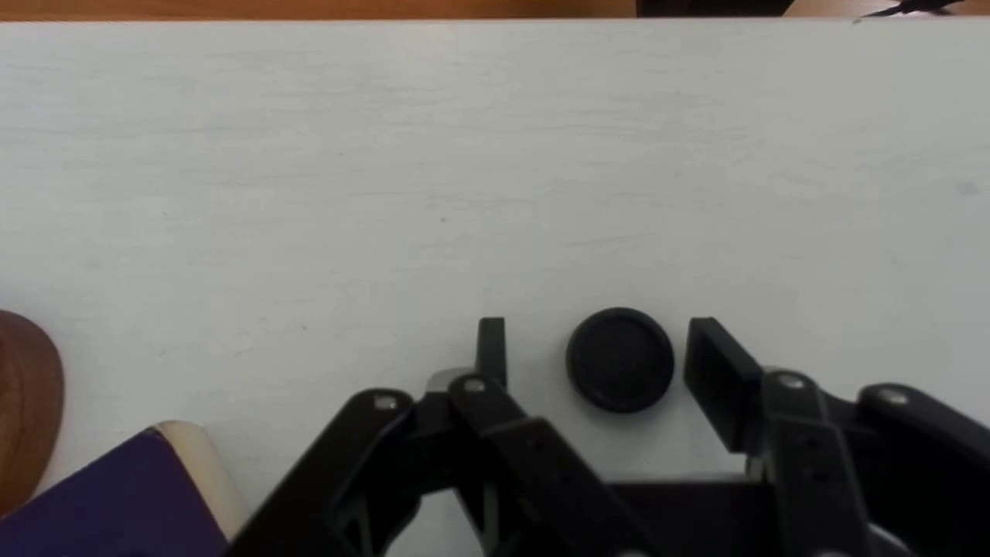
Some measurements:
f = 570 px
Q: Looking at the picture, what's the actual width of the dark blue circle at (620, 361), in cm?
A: 3.2 centimeters.
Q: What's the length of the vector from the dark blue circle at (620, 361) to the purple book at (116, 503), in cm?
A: 13.2 centimeters.
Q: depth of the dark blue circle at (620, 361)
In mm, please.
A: 167 millimeters.
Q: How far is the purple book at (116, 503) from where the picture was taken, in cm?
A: 13.2 centimeters.
